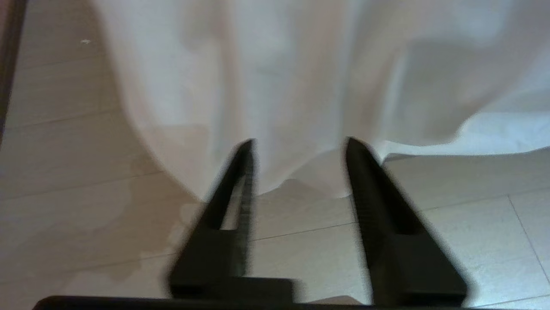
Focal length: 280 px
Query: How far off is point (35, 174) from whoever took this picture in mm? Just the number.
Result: 683
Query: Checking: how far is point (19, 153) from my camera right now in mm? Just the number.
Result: 704
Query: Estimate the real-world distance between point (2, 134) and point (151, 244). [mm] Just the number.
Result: 516
